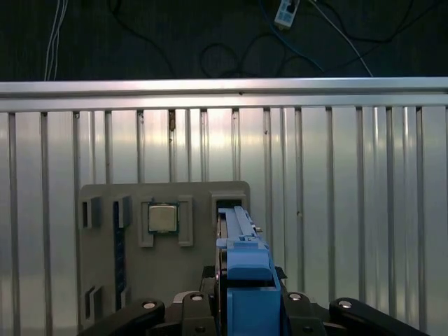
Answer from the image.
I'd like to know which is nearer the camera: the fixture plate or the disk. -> The nearer one is the disk.
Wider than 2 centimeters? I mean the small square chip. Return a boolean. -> true
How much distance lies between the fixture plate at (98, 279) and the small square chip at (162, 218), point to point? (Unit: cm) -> My estimate is 11.3 centimeters.
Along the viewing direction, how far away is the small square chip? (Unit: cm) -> Its depth is about 32.7 centimeters.
